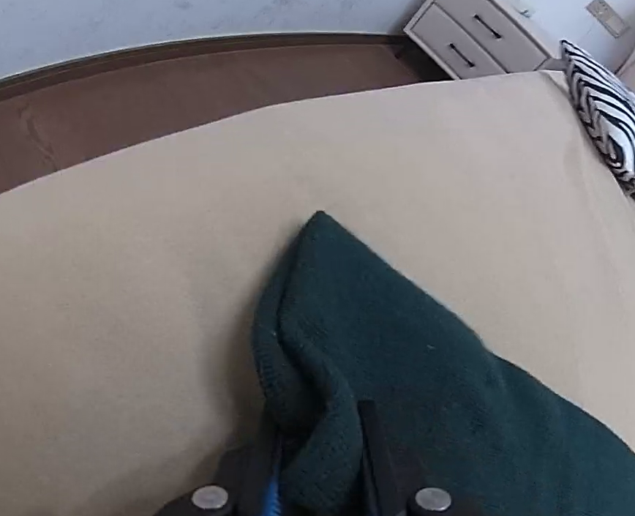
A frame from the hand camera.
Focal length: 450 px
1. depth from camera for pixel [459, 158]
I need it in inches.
Approx. 9.5 in
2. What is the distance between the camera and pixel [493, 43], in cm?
Approx. 134.5 cm
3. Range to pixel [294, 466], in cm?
Approx. 9.2 cm
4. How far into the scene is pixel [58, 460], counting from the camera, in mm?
Approx. 83 mm
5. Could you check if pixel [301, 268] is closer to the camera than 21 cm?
Yep
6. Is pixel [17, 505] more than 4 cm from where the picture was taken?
Yep
